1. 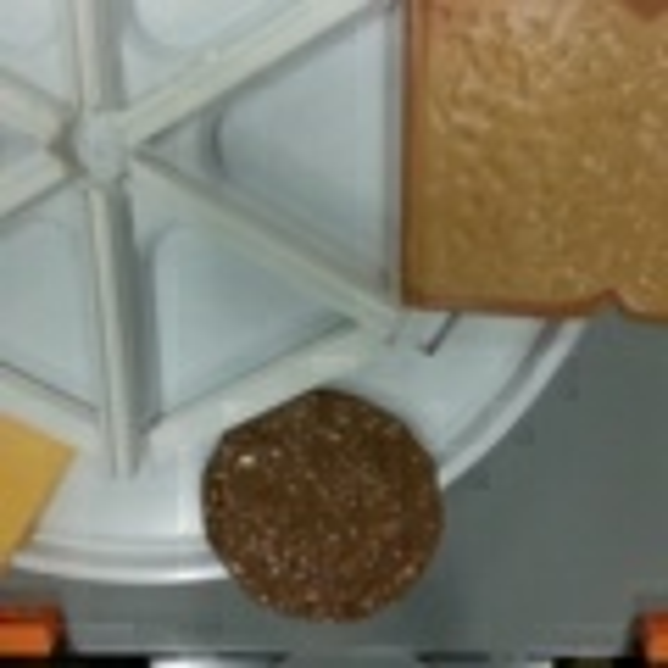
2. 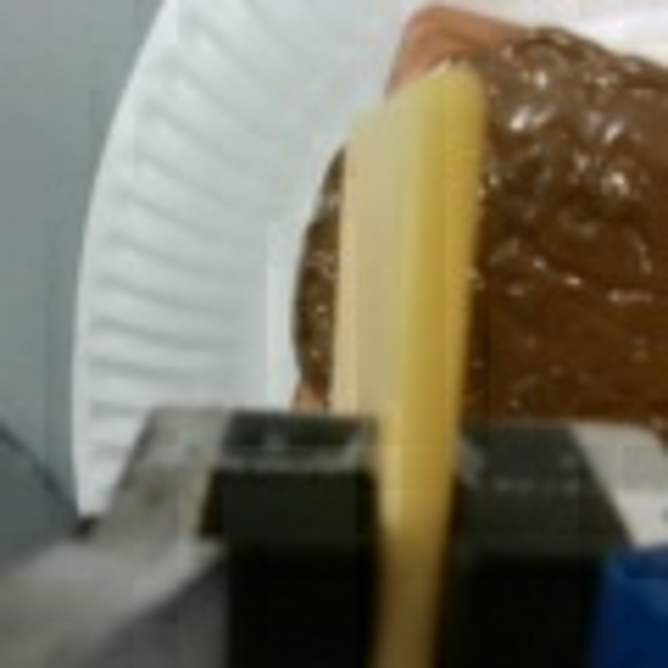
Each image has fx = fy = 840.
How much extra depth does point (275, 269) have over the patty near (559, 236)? 5.5 cm
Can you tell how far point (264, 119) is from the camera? 15.1 cm
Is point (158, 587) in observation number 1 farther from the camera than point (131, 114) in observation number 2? yep
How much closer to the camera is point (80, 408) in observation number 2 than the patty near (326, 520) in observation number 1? 7.5 cm
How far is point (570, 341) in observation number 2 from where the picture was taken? 11.0 cm
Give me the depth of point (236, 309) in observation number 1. 24.0 cm
